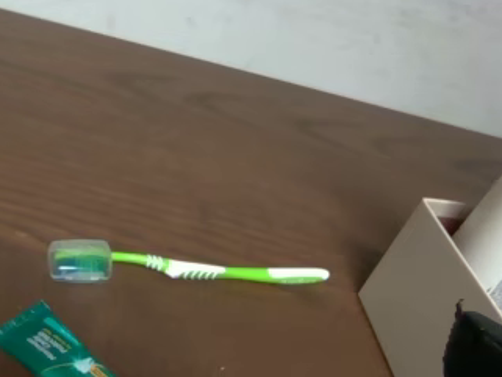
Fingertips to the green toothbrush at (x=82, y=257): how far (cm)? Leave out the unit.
22.2
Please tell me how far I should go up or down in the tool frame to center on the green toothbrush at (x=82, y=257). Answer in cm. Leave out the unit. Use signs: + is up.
-11.4
